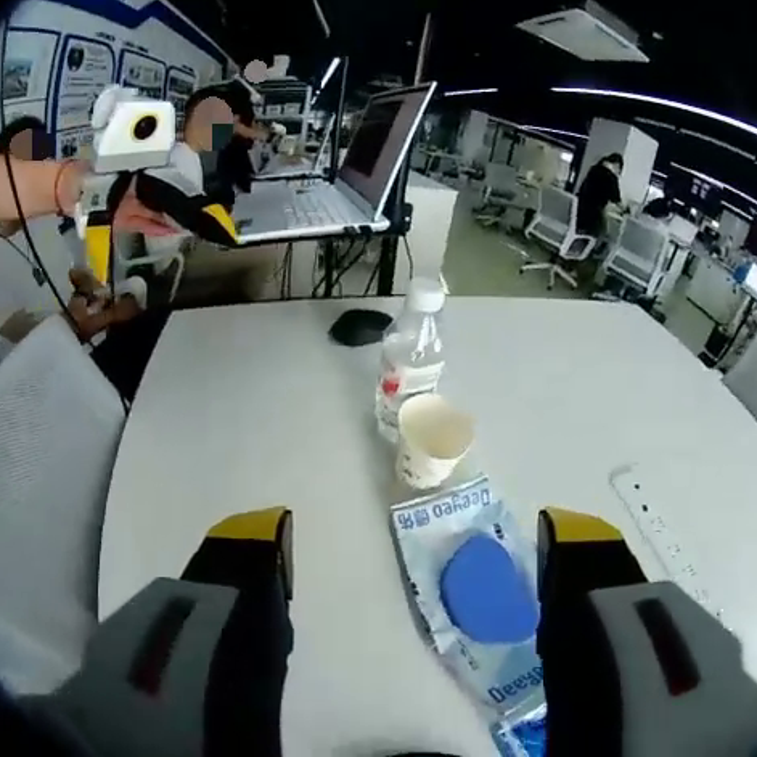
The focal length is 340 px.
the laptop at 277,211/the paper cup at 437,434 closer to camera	The paper cup
